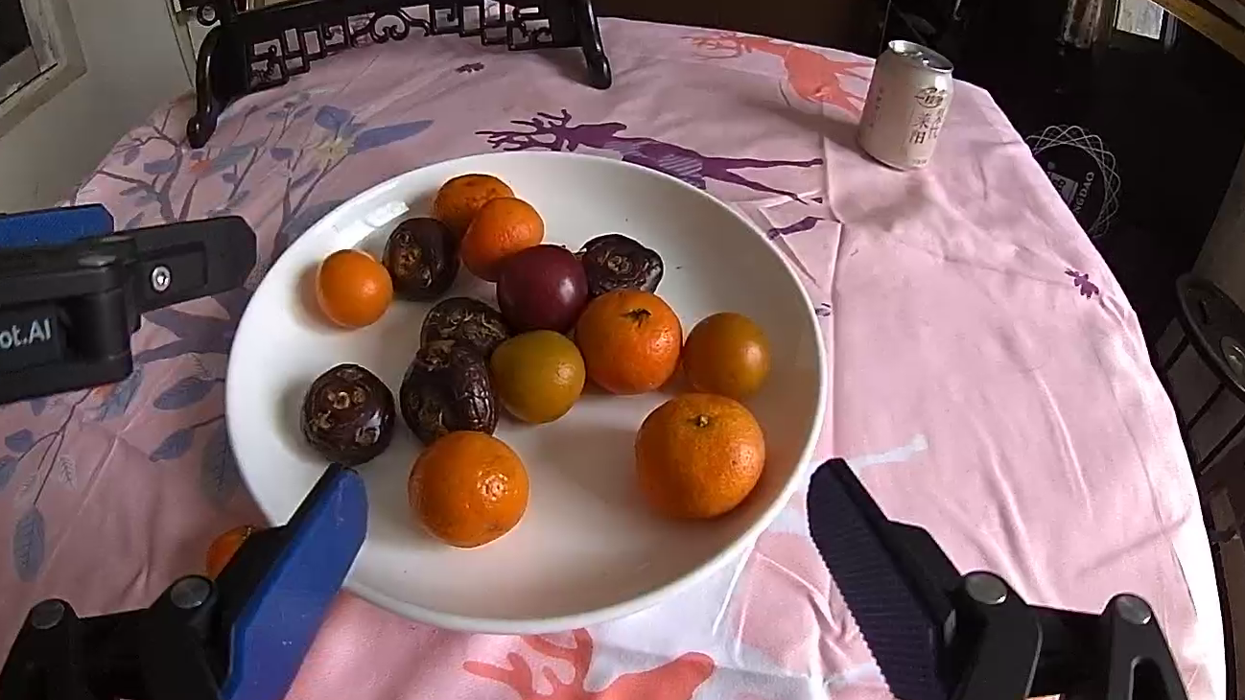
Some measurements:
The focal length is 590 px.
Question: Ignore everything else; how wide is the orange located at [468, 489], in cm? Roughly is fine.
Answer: 4 cm, roughly.

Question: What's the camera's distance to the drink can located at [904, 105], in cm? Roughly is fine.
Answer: I'd estimate 36 cm.

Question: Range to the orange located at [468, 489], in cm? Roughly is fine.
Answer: That's 17 cm.

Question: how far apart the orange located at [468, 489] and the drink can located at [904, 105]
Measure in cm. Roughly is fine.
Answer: They're about 38 cm apart.

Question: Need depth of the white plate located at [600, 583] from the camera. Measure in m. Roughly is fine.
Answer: That's 0.18 m.

